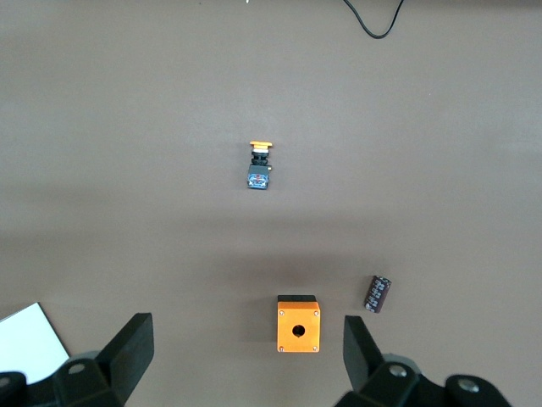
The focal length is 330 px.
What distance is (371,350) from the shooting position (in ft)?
0.38

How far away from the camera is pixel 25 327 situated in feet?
1.85

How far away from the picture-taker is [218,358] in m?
0.63

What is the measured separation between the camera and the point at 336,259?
0.60 m

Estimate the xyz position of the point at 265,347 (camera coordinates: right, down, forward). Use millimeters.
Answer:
(-15, 273, 626)

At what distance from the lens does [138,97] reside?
56.8 cm

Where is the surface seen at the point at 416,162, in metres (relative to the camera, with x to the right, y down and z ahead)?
(0.256, -0.076, 0.583)

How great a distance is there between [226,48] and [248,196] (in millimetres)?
256

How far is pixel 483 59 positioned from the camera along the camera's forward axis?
0.56m

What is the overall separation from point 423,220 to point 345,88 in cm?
27.5

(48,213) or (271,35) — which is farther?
(48,213)

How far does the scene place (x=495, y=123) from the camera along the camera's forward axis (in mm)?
575

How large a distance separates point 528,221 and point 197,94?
64.1 centimetres

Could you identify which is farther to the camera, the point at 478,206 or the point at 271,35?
the point at 478,206

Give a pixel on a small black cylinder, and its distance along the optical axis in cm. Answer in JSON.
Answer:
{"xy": [378, 294], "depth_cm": 58.6}

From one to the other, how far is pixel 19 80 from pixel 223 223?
1.417 ft

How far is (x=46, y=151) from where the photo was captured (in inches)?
22.81
